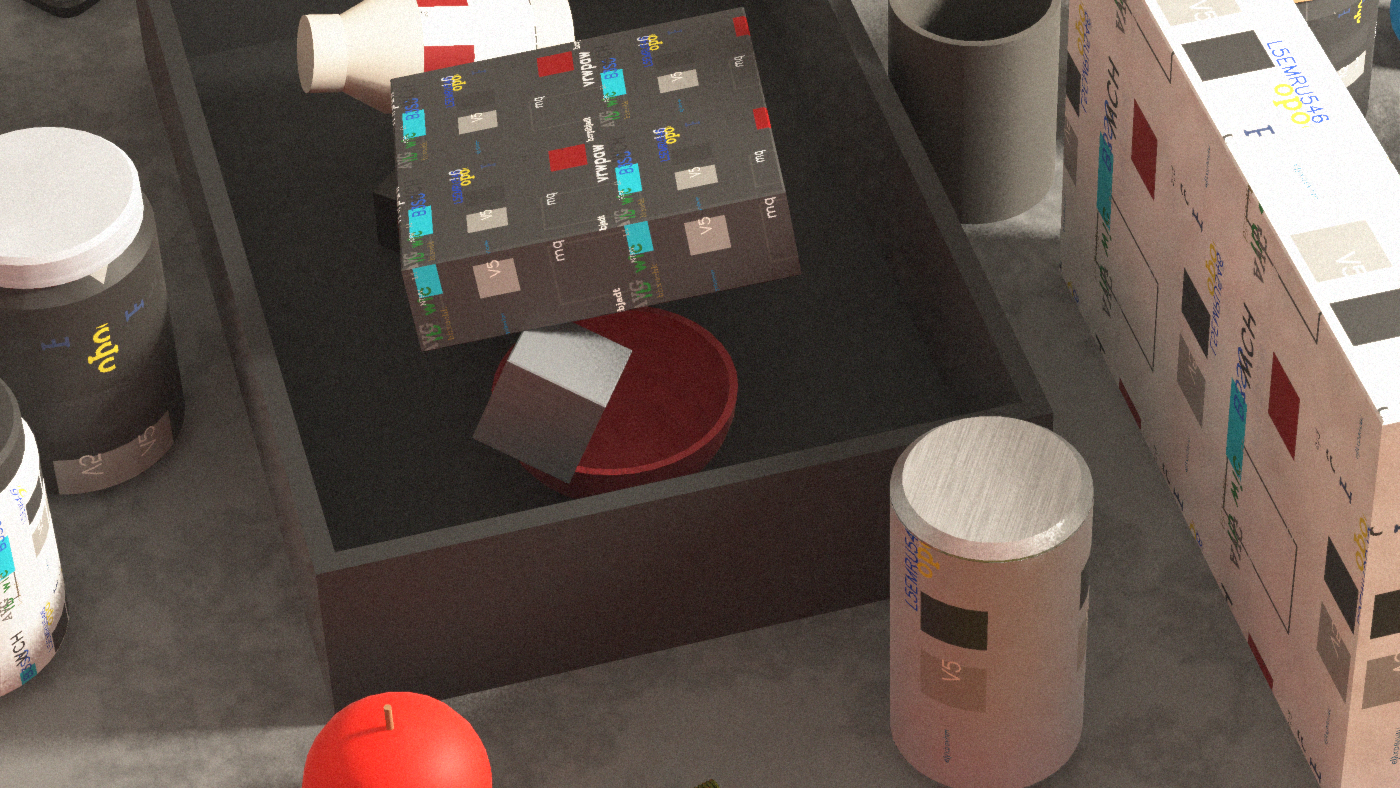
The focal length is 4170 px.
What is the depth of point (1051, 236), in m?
1.62
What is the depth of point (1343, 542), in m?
1.33
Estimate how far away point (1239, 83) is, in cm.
138.8
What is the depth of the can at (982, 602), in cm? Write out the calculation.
Real size: about 6.5 cm
Endpoints: (890, 602), (1088, 602)
Apparent size = 1088 - 890 = 198 px
Depth = focal length * real size / apparent size = 4170 * 6.5 / 198 = 136.9 cm
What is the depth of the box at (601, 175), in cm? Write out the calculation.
Real size: about 13.6 cm
Endpoints: (398, 217), (773, 140)
Apparent size = sqrt((773 - 398)^2 + (217 - 140)^2) = 383 px
Depth = focal length * real size / apparent size = 4170 * 13.6 / 383 = 148.1 cm
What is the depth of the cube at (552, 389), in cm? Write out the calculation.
Real size: about 5.2 cm
Endpoints: (519, 460), (583, 327)
Apparent size = sqrt((583 - 519)^2 + (460 - 327)^2) = 148 px
Depth = focal length * real size / apparent size = 4170 * 5.2 / 148 = 146.5 cm
